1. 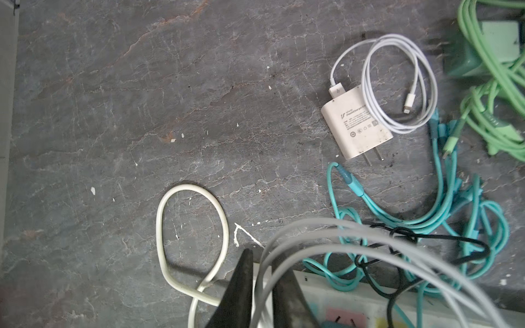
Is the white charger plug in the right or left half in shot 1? Right.
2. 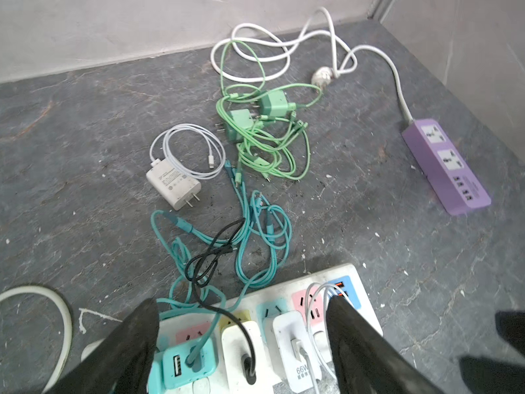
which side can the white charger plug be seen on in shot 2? Left.
